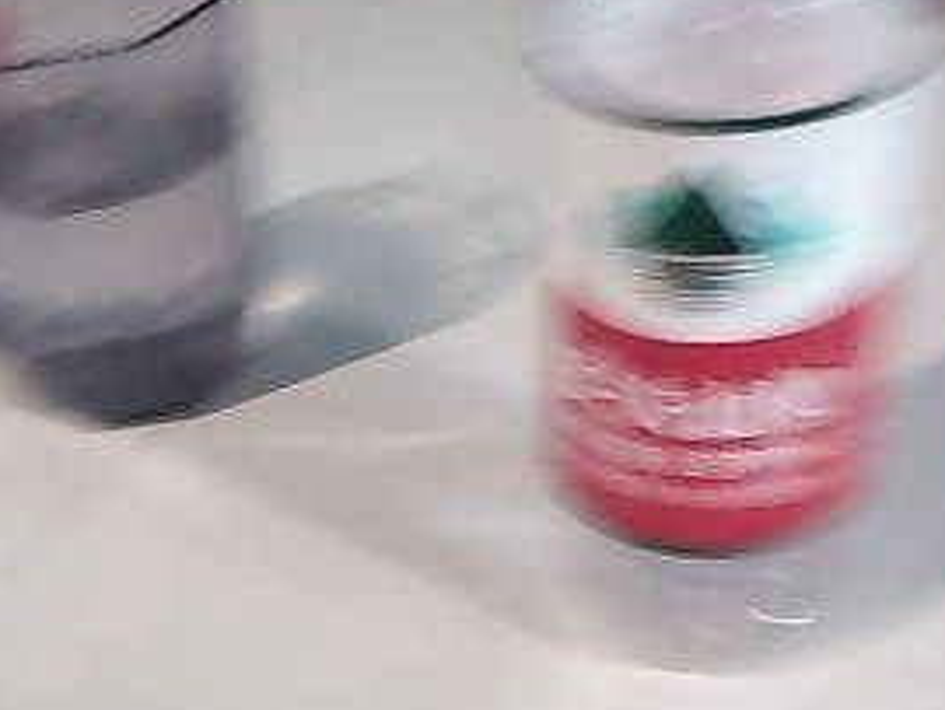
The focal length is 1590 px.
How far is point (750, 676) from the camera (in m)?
0.33
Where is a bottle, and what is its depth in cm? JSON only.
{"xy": [754, 141], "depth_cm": 24.5}
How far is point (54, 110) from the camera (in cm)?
34.2
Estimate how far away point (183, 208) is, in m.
0.37
